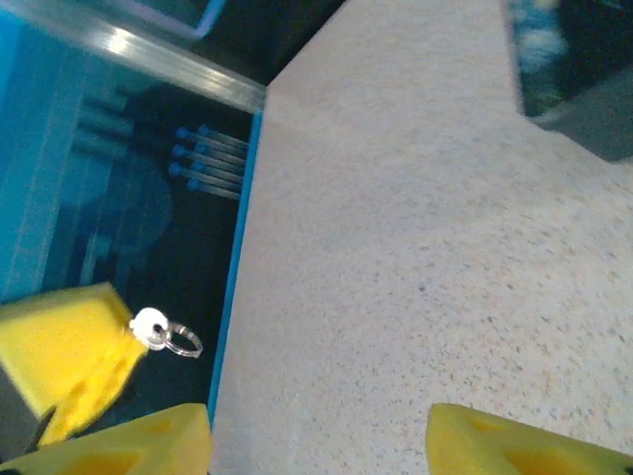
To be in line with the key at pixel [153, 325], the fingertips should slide 55 millimeters left.
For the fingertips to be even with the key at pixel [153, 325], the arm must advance 52 millimeters.
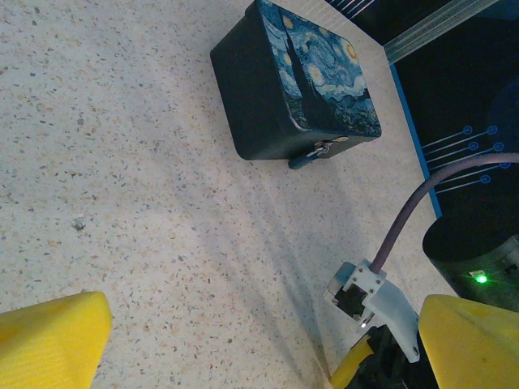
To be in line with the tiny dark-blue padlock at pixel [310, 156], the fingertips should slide 50 millimeters right.
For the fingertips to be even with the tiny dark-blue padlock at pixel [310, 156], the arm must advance 256 millimeters.
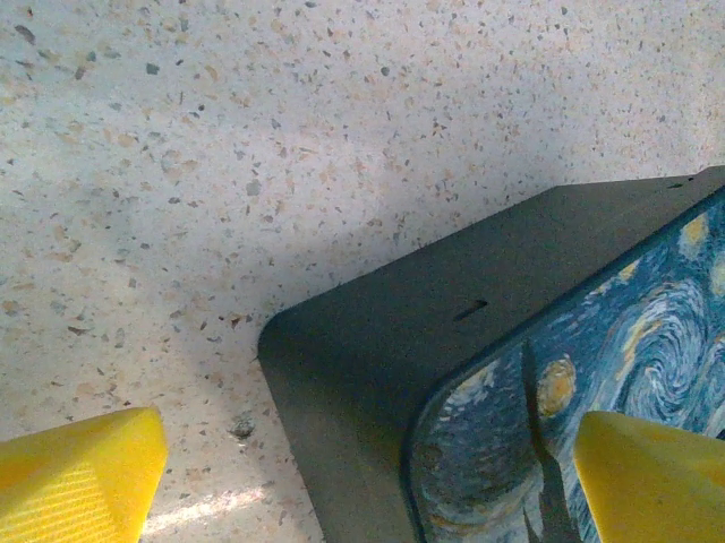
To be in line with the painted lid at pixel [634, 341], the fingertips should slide 65 millimeters right.
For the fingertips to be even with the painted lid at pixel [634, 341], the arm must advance 22 millimeters.
